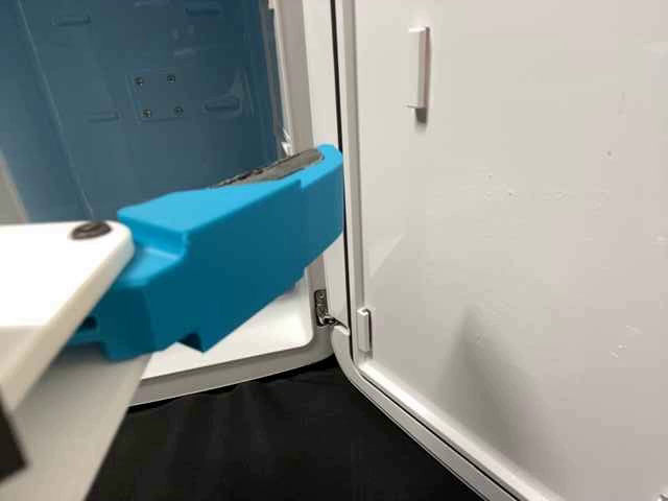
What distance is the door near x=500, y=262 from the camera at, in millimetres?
210 millimetres
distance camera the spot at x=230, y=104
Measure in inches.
19.1 inches
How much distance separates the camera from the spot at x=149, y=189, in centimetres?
50.2 centimetres
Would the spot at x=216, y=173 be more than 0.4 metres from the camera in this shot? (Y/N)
Y
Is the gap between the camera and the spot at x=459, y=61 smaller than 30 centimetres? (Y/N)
Y
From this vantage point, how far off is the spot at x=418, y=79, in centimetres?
20.8 centimetres
